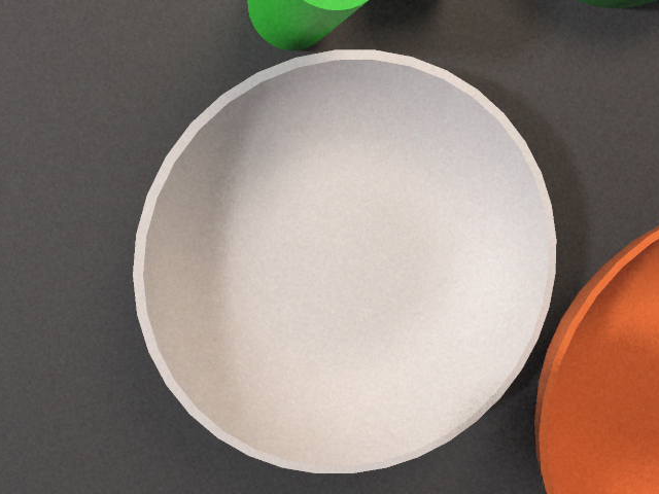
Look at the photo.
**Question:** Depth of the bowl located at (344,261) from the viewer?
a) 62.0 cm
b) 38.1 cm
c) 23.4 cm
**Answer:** c

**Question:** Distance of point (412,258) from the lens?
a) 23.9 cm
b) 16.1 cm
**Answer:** a

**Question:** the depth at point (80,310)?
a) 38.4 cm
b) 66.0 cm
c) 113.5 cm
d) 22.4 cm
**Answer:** d

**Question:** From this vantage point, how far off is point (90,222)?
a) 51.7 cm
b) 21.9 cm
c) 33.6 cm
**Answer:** b

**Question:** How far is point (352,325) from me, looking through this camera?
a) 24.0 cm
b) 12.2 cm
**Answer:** a

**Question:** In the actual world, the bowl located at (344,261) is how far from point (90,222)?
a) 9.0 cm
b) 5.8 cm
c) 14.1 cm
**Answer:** a

